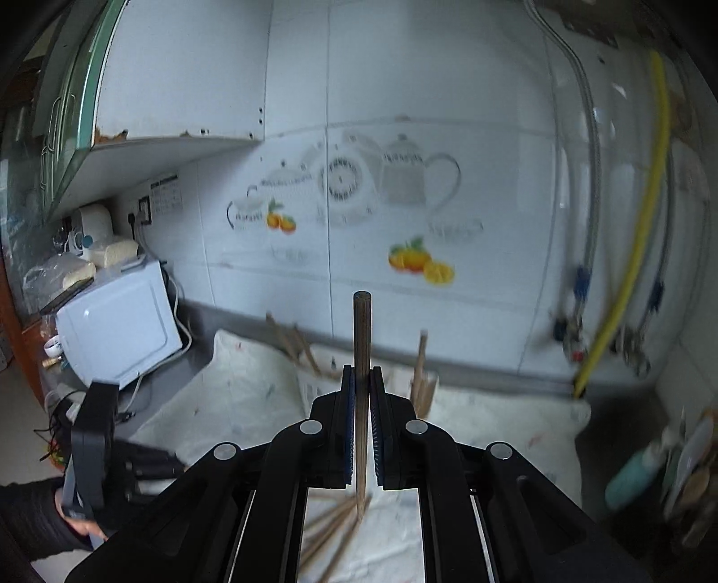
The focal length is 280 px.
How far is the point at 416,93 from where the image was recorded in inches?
11.40

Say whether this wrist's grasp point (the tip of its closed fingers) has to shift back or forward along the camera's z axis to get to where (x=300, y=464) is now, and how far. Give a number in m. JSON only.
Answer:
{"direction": "back", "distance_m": 0.066}

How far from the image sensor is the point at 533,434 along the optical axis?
37.2cm

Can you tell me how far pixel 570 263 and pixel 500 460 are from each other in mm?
365

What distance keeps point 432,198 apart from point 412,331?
8.25 inches

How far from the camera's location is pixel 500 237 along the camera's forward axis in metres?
0.330

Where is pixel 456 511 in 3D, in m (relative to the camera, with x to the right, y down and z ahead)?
(0.022, 0.046, 0.046)

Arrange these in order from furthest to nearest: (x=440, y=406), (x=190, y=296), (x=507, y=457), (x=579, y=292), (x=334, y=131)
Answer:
(x=190, y=296)
(x=440, y=406)
(x=334, y=131)
(x=579, y=292)
(x=507, y=457)

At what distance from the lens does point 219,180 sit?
1.539 ft

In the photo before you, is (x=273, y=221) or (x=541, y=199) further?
(x=273, y=221)

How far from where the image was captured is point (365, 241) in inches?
16.14

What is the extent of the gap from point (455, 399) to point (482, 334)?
116 millimetres

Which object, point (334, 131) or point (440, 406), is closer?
point (334, 131)

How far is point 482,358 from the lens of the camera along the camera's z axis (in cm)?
40.9

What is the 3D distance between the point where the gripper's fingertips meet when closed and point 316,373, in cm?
24.7

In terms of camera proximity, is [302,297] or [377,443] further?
[302,297]

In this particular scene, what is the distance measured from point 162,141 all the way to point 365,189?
0.299m

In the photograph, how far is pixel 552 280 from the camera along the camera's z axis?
320mm

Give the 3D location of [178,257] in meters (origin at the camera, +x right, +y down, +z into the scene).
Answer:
(-0.477, -0.126, 0.616)

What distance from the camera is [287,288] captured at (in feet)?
1.656

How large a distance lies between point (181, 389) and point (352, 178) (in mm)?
563

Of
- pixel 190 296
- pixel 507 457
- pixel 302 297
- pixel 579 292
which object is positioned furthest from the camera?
pixel 190 296

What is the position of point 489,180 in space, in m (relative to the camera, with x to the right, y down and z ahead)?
(0.172, -0.162, 0.306)

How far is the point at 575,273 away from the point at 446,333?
225mm

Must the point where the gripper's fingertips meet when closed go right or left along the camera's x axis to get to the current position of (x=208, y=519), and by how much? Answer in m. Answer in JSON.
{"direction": "left", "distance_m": 0.034}

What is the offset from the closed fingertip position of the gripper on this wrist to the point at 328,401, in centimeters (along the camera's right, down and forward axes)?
(-1.2, -0.2, -3.5)

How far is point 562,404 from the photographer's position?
337 mm
